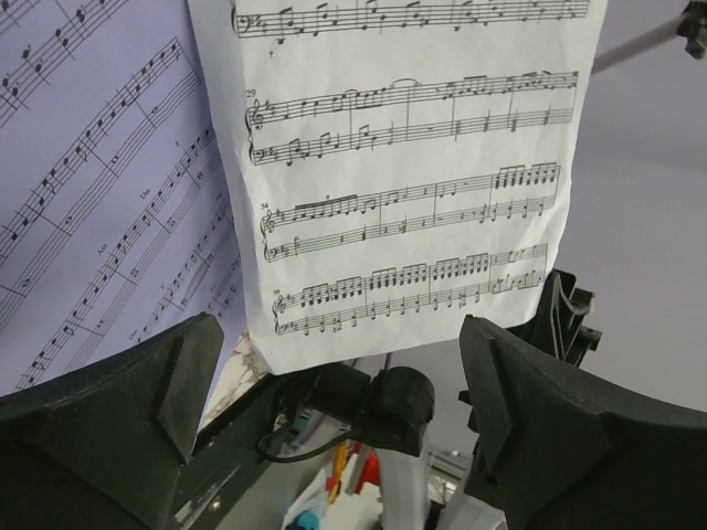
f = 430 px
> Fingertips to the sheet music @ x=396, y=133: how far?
Looks like 11.2 cm.
